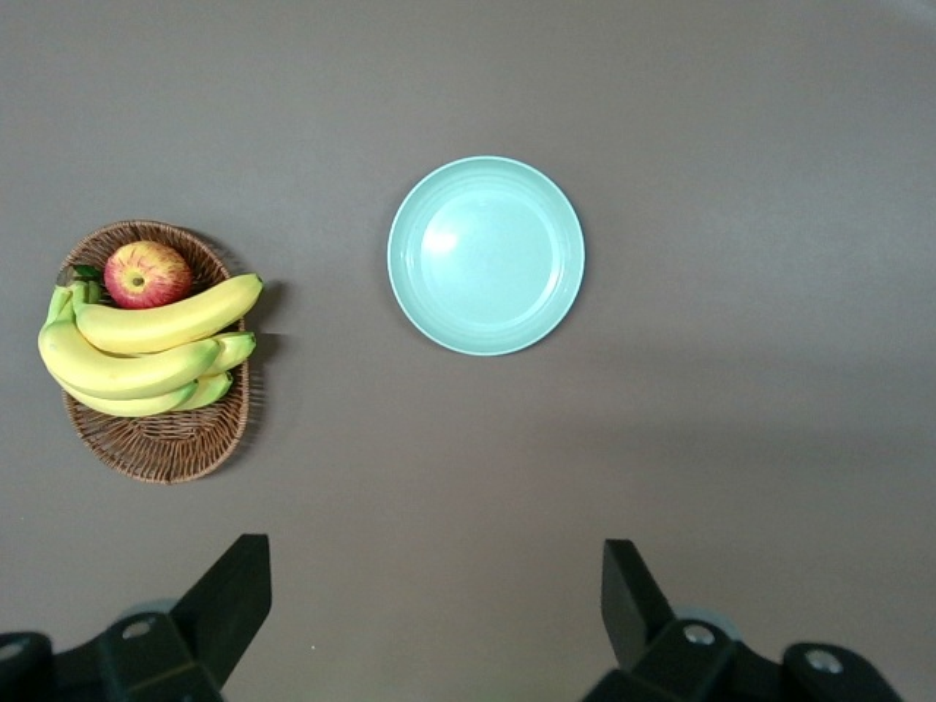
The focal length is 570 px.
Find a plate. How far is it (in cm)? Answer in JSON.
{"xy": [484, 255], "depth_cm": 58.6}
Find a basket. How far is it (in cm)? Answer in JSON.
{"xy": [161, 439], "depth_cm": 62.6}
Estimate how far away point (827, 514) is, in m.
0.620
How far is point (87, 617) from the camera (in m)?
0.674
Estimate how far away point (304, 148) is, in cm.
58.1
